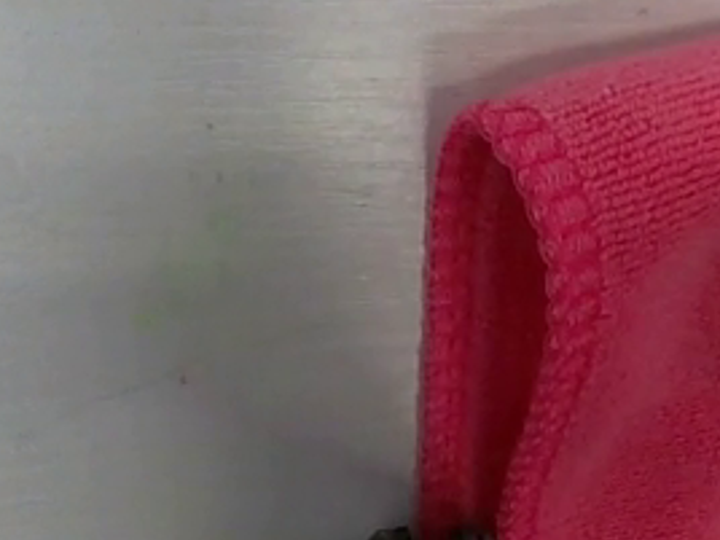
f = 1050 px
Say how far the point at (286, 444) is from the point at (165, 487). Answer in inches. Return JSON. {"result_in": 0.6}
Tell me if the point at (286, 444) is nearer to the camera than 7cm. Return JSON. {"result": false}
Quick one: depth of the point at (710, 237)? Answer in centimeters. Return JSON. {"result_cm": 12.1}
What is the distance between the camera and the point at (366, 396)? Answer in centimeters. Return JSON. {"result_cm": 13.5}
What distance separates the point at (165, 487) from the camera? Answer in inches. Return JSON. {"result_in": 5.3}
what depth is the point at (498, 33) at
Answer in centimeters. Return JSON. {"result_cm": 11.7}
